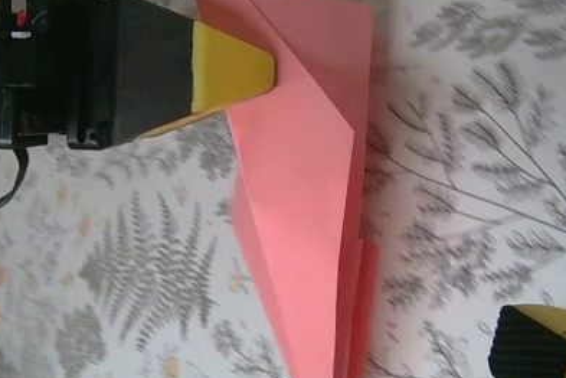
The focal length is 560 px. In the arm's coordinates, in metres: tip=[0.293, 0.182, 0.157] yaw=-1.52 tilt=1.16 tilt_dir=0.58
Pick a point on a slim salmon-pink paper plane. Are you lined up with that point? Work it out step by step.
Slim salmon-pink paper plane: at (300, 134)
Where the gripper would land if lowered straight down: (564, 361)
Error right in the picture ~ -0.057 m
Error up in the picture ~ 0.087 m
Picture right, in the arm's axes = (cos(yaw), sin(yaw)) = (cos(-1.52), sin(-1.52)) = (0.051, -0.999)
Picture up, in the arm's axes = (-sin(yaw), cos(yaw)) = (0.999, 0.051)
Move = error right * picture right + error up * picture up = -0.057 * (0.051, -0.999) + 0.087 * (0.999, 0.051) = (0.084, 0.061) m
Goal = tip + move = (0.293, 0.182) + (0.084, 0.061) = (0.377, 0.243) m
Length of the move = sqrt(0.084**2 + 0.061**2) = 0.104 m
Lined up (within 0.02 m)? 0.104 >= 0.02, so no
